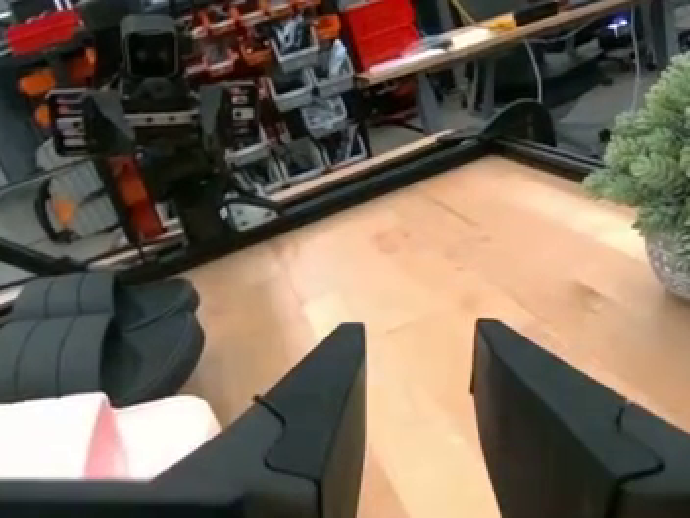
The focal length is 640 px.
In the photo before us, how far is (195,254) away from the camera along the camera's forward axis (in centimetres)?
73.9

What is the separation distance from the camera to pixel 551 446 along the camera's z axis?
72mm

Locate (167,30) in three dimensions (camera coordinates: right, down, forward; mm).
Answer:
(-158, -204, 560)

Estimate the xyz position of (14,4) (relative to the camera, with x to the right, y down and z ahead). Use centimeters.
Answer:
(-244.1, -187.5, 461.9)

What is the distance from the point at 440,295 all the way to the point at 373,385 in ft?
0.379

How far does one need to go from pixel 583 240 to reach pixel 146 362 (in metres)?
0.352

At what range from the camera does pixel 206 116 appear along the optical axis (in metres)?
0.561

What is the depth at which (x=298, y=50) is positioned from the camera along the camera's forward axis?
2.292 metres

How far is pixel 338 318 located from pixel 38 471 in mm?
285

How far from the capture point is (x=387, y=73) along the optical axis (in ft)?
7.916

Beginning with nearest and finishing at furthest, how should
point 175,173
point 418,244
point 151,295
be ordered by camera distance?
point 151,295 → point 418,244 → point 175,173

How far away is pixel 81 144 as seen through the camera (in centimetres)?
55.1

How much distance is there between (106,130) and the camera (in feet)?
1.763

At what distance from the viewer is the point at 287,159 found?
2.451 m

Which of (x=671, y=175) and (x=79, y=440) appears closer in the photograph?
(x=79, y=440)

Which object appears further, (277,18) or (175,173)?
(277,18)

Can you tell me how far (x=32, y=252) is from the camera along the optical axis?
0.721 meters

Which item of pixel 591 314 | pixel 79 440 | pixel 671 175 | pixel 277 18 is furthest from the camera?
pixel 277 18

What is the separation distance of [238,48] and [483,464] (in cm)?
212.9

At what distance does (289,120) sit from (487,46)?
84.1 cm

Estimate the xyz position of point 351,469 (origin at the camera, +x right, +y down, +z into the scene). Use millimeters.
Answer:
(1, 27, 83)

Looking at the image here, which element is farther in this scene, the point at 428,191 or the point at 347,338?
the point at 428,191

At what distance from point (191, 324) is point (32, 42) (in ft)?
8.139
